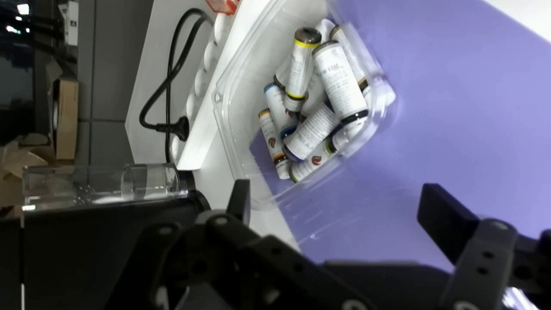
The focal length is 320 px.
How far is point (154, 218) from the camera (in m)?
0.479
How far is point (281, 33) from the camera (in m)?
0.361
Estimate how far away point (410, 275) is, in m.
0.092
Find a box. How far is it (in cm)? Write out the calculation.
Pixel: (62, 80)
Edge pixels: (61, 66), (66, 159)
Apparent size = √((66 - 61)² + (159 - 66)²) = 93 px
Actual size ≈ 38.4 cm
Depth = focal length × actual size / apparent size = 320 × 38.4 / 93 = 132.1 cm
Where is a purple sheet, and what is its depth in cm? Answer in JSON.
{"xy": [463, 139], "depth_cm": 21.4}
